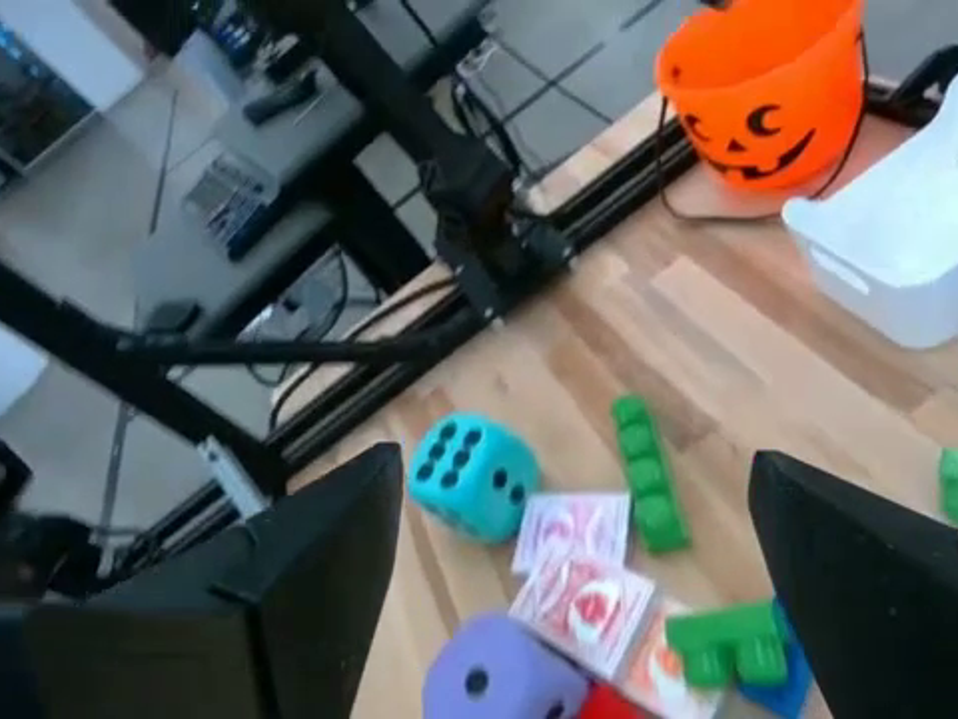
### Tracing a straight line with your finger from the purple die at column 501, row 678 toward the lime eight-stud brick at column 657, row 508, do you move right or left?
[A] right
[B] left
[A] right

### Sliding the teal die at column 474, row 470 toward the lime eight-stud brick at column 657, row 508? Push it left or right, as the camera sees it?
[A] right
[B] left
[A] right

